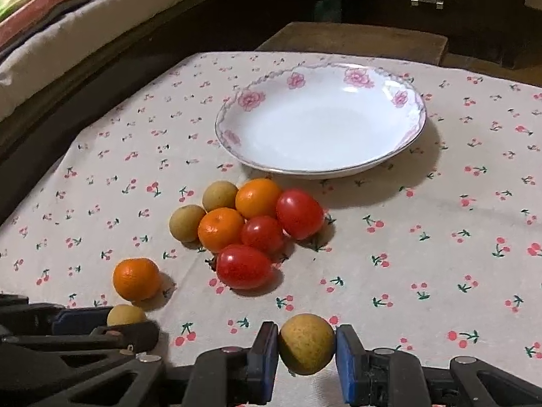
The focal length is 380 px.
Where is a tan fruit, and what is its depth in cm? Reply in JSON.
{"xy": [307, 344], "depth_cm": 13.5}
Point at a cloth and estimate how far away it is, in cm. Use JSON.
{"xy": [529, 223], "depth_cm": 25.2}
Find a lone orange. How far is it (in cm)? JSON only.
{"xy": [136, 279], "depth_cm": 23.8}
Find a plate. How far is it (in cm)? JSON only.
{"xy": [251, 142], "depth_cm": 33.8}
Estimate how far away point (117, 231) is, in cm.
30.3
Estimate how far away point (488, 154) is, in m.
0.307
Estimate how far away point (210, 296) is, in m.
0.254
